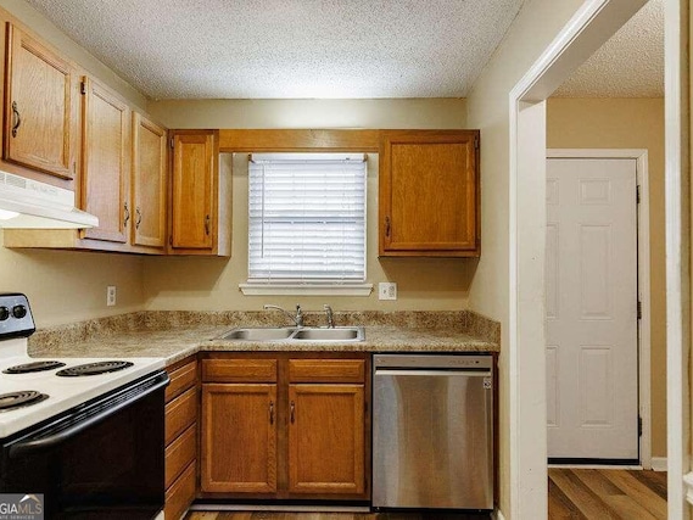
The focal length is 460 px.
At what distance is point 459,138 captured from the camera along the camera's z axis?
2.69 meters

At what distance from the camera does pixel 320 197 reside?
3127mm

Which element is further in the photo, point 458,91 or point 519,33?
point 458,91

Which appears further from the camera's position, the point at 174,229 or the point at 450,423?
the point at 174,229

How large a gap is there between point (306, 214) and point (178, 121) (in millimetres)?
1086

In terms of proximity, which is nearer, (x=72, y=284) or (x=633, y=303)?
(x=72, y=284)

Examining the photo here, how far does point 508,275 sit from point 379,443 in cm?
107

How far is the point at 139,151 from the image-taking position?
2.47 m

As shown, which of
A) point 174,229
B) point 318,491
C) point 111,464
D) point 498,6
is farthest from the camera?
point 174,229

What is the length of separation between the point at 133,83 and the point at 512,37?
89.2 inches

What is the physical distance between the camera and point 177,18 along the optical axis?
2.14m

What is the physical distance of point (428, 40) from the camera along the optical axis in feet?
7.54

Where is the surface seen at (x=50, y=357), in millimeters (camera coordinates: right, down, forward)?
(-1319, 435, 2061)

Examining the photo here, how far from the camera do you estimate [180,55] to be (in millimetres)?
2494

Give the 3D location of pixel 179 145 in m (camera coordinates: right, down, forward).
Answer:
(-1.02, -0.70, 2.81)

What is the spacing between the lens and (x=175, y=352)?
214cm

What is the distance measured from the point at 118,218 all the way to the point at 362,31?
4.93 ft

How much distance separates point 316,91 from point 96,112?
1.35 meters

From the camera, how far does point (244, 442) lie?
7.86 ft

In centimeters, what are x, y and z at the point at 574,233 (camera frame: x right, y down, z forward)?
(152, -18, 300)

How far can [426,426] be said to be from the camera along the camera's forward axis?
2.30 metres

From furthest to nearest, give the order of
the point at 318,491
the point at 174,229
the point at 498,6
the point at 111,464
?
the point at 174,229 > the point at 318,491 > the point at 498,6 > the point at 111,464

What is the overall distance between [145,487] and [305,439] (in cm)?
83
